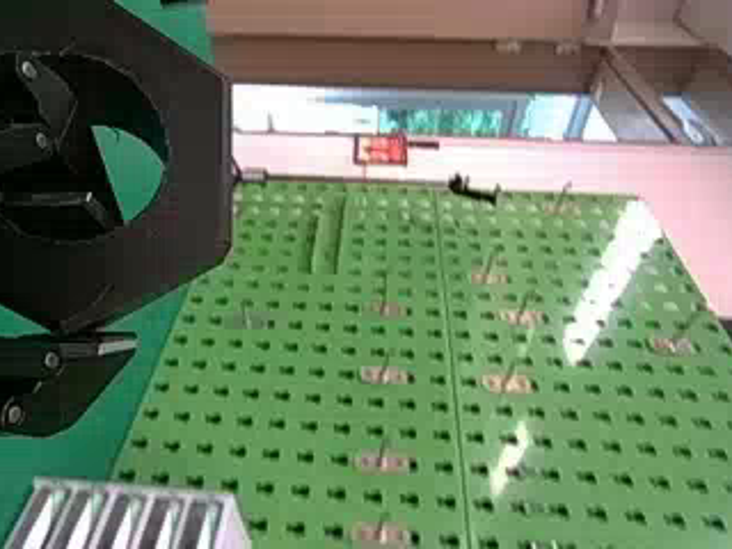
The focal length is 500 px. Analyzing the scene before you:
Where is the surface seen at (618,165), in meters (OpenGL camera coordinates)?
(0.751, 0.324, -1.514)

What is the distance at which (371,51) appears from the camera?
2471 millimetres

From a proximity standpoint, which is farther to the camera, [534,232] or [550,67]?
[550,67]

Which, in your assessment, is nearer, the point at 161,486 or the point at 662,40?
the point at 161,486

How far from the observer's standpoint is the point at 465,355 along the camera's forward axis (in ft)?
2.804

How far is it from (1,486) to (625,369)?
88.4cm

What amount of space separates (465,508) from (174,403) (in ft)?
1.502

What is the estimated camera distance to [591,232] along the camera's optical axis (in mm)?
1116

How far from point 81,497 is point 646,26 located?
10.126ft

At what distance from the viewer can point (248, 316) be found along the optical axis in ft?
2.953

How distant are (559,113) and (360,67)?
1.537 m

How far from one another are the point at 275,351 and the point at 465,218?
549 mm

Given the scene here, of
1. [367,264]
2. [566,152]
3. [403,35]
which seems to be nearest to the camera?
[367,264]

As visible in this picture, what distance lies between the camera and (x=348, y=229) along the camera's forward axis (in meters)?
1.095

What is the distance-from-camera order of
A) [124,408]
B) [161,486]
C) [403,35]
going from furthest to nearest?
[403,35] → [124,408] → [161,486]

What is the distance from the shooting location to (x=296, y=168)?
1580mm

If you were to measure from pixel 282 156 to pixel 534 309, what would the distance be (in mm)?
1018

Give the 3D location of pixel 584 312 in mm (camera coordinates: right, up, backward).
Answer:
(403, -70, -937)

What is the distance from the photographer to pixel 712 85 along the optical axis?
89.68 inches

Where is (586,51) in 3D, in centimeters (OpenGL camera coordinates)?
(107.7, 109.4, -247.9)

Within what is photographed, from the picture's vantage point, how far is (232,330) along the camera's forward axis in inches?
34.43

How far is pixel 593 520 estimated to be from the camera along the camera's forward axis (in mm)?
660

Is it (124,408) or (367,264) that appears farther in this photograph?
(367,264)
